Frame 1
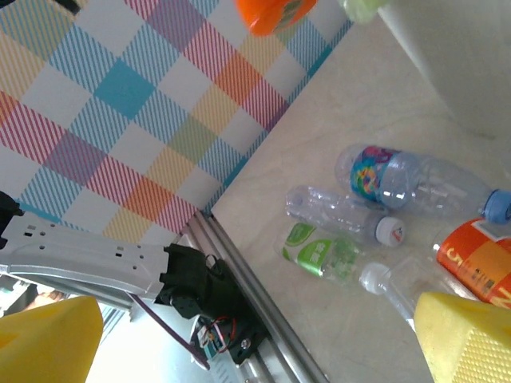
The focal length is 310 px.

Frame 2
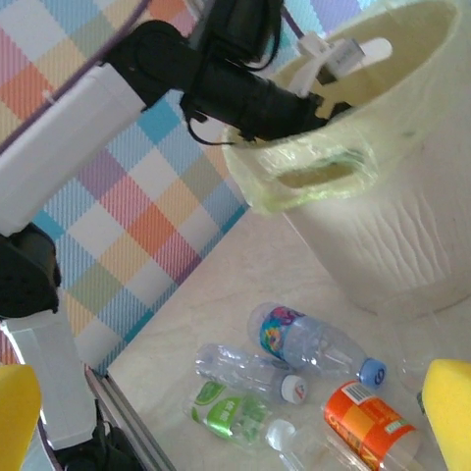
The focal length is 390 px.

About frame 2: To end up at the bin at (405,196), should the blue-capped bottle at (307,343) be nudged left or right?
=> right
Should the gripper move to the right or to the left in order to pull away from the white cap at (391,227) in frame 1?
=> left
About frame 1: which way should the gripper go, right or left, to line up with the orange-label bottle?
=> right
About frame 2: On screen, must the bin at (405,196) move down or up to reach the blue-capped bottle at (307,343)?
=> down
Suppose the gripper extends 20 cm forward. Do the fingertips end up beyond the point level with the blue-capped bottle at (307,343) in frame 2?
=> no
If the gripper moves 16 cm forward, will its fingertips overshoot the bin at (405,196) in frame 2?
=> no
